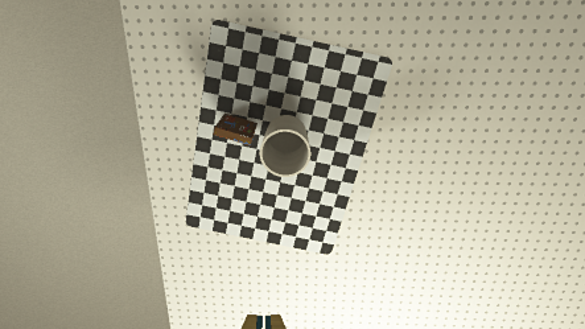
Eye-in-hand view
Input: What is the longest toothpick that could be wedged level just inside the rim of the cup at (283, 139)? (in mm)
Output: 58
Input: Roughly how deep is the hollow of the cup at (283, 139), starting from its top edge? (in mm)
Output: 73
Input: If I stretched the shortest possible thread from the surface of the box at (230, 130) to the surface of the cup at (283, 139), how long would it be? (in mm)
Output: 13
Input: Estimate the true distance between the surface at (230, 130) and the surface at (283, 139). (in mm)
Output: 93
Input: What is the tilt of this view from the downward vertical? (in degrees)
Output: 23
